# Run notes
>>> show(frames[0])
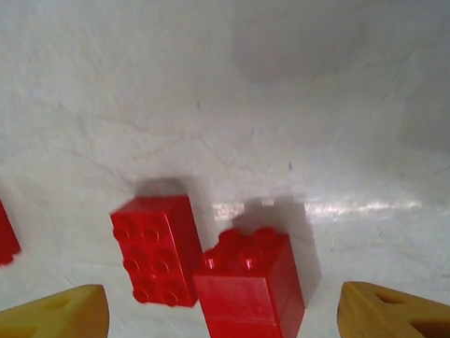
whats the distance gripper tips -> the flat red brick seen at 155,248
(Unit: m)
Roughly 0.07 meters
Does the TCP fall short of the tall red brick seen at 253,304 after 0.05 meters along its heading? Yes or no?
No
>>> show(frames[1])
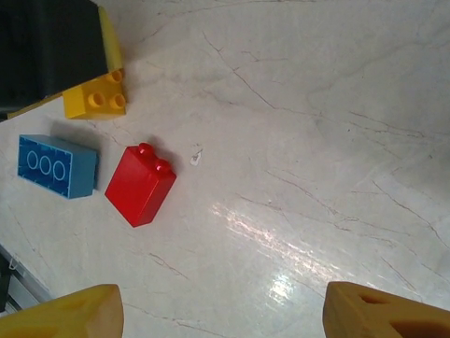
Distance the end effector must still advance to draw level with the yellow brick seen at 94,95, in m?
Roughly 0.15 meters
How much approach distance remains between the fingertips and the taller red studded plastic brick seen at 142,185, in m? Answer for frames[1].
Roughly 0.12 meters
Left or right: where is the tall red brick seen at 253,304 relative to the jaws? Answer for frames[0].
Right
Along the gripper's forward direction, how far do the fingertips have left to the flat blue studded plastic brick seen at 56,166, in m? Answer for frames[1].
Roughly 0.15 meters
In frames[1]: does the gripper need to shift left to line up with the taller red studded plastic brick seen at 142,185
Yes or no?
Yes
